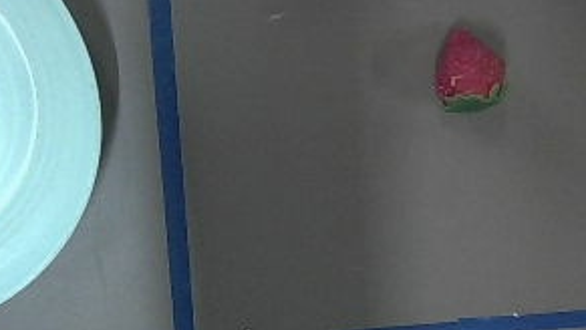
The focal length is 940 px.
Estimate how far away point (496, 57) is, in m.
0.413
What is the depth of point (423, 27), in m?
0.426
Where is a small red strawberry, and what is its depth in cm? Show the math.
Pixel: (470, 69)
Edge pixels: (470, 33), (470, 111)
Size in the image = 111 - 33 = 78 px
Actual size ≈ 3.5 cm
Distance from the camera = focal length · actual size / size in the image = 940 · 3.5 / 78 = 42.2 cm
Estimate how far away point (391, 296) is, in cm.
46.7
